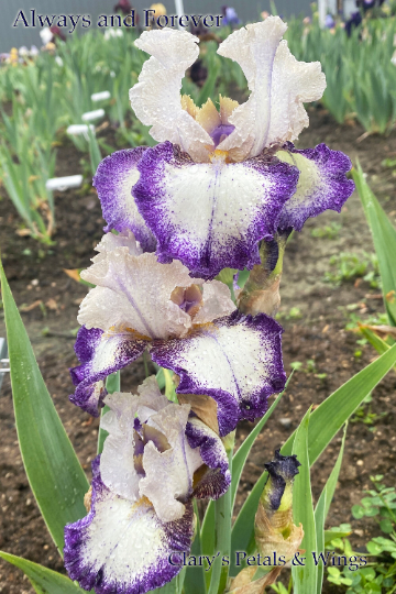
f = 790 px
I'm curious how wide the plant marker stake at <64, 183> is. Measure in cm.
2.6
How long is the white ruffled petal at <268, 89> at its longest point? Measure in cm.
7.8
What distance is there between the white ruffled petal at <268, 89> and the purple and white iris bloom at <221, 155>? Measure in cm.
4.5
